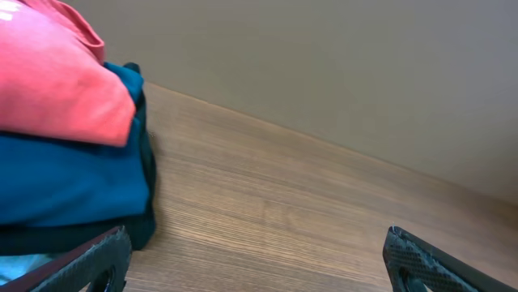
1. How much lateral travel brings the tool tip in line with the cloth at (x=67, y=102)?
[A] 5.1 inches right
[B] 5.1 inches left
[B] 5.1 inches left
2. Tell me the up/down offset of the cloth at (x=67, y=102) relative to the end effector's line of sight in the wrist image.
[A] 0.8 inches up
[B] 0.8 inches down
[A] 0.8 inches up
